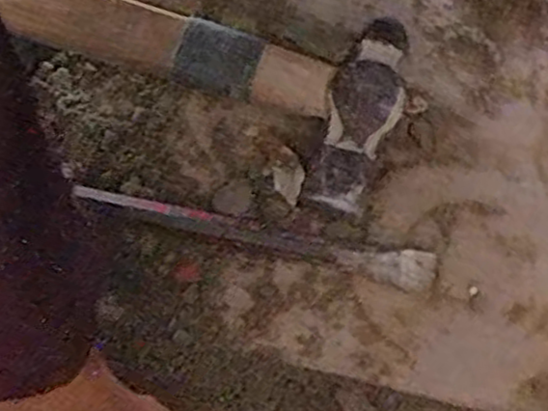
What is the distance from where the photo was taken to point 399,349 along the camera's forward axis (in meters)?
0.39

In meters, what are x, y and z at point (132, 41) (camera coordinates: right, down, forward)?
(-0.075, -0.087, 0.390)

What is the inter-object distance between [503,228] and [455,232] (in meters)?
0.03

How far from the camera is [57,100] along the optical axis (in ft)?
1.34

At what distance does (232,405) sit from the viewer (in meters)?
0.38

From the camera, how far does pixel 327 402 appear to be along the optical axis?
0.38 metres

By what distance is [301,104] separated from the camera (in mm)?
397

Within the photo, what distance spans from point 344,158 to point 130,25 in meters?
0.13

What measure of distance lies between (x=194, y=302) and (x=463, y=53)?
8.41 inches

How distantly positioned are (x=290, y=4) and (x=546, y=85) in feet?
0.52

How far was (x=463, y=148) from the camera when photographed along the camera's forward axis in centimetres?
42.5

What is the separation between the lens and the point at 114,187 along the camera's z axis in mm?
394

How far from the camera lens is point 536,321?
397 millimetres

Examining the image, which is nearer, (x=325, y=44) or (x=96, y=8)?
(x=96, y=8)

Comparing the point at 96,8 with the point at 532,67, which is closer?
the point at 96,8

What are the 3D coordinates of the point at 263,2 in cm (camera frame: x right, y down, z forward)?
(-0.6, -12.3, 45.1)

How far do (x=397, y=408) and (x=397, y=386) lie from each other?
0.036 ft

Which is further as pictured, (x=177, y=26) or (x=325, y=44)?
(x=325, y=44)

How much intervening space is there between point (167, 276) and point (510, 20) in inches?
9.93

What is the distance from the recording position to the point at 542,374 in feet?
1.28

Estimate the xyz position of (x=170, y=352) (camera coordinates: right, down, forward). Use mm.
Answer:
(-53, 76, 381)
